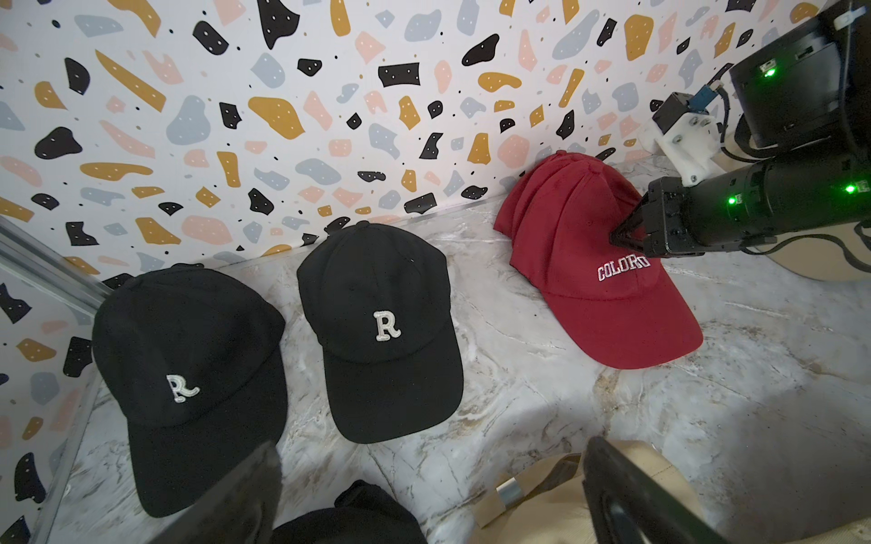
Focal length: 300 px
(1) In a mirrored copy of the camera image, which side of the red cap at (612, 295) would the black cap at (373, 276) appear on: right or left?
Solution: right
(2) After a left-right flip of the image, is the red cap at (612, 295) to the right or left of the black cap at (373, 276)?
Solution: left
